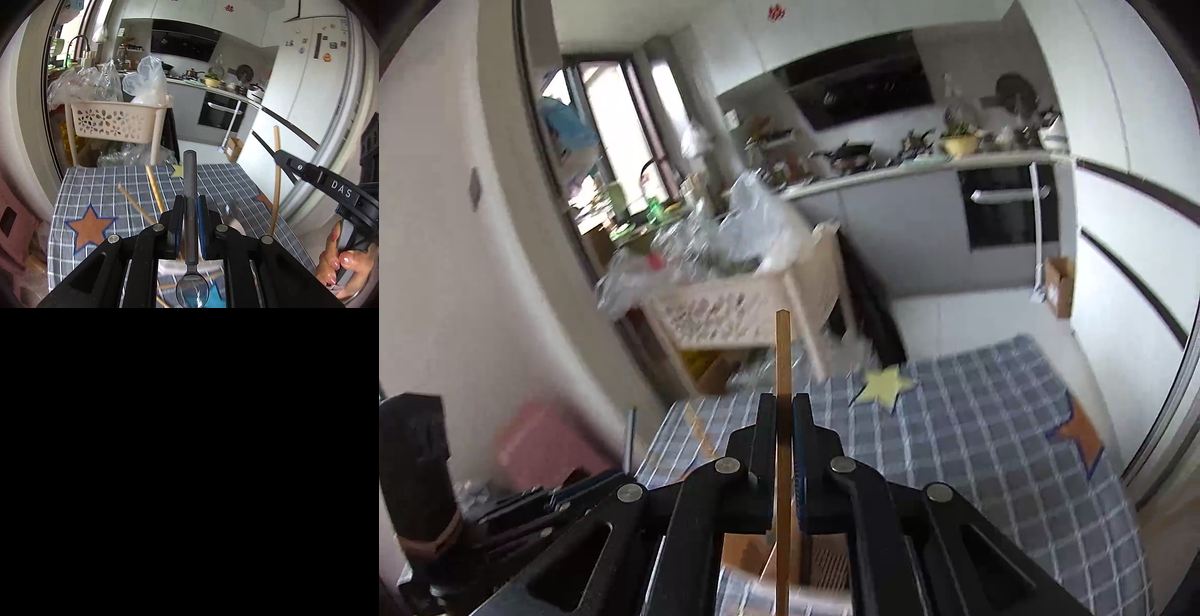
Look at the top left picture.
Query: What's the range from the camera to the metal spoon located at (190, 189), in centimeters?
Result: It's 12.5 centimeters away.
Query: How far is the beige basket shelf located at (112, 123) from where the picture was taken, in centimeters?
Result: Roughly 43.1 centimeters.
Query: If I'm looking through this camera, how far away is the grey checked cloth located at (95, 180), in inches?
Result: About 16.2 inches from the camera.
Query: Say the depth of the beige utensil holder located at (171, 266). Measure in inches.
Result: Looks like 8.2 inches.
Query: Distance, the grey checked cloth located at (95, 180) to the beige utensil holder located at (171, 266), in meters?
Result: Roughly 0.373 meters.
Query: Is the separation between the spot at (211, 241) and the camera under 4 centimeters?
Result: No
